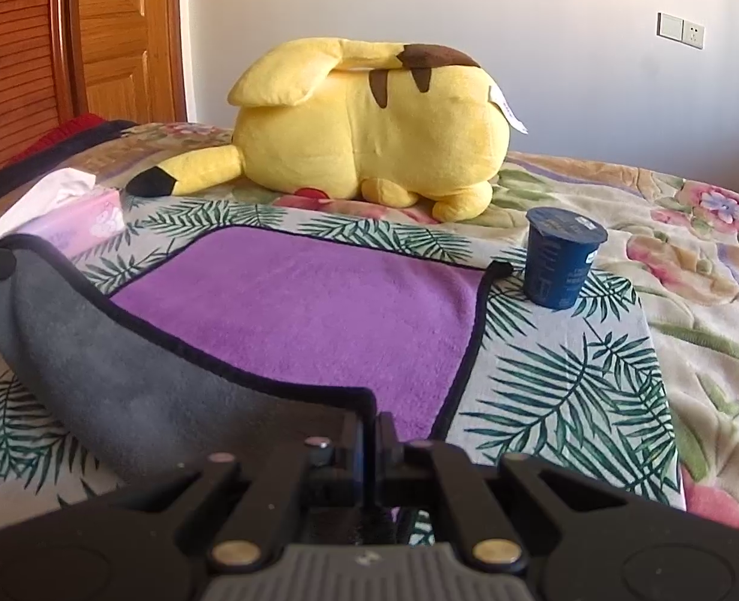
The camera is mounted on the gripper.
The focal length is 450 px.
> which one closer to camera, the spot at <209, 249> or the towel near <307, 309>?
towel near <307, 309>
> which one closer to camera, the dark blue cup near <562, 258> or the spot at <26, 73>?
dark blue cup near <562, 258>
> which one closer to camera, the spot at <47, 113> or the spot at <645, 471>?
spot at <645, 471>
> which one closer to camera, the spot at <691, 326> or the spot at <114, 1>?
spot at <691, 326>
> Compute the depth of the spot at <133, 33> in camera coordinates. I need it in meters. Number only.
1.325
